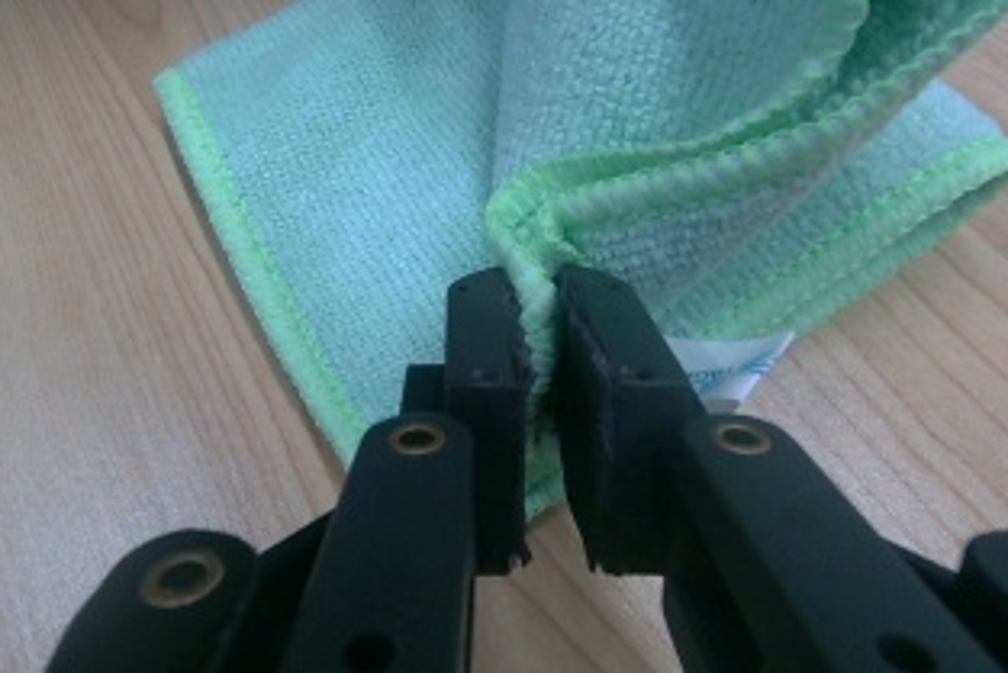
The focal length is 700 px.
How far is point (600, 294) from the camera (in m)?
0.089
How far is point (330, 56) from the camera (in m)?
0.156
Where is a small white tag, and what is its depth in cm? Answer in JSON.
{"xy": [726, 365], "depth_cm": 9.8}
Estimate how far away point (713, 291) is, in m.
0.101
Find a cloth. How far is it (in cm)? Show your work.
Position in the image: (600, 85)
Opposite edges: (221, 235), (991, 24)
Apparent span = √((991 - 221)² + (235 - 24)²) = 798 px
Physical span ≈ 12.2 cm
Depth = focal length · physical span / apparent span = 700 · 12.2 / 798 = 10.7 cm
